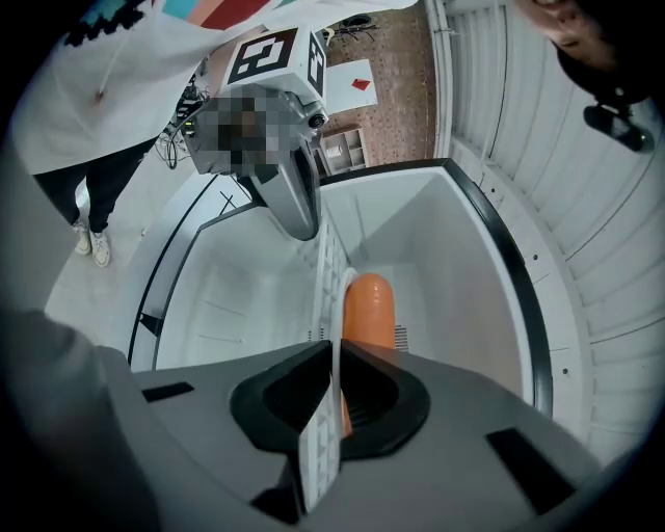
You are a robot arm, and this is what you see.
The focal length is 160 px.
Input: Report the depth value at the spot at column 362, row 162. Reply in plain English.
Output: By my estimate, the spot at column 362, row 162 is 2.447 metres from the camera.
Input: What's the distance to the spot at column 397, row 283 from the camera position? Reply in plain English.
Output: The spot at column 397, row 283 has a depth from the camera of 0.305 metres.
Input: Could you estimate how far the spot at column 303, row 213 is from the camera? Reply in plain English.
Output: The spot at column 303, row 213 appears at a camera distance of 0.132 metres.
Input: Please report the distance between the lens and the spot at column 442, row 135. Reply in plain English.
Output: The spot at column 442, row 135 sits 1.704 metres from the camera.
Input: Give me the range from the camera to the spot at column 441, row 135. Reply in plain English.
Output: The spot at column 441, row 135 lies at roughly 1.723 metres from the camera.
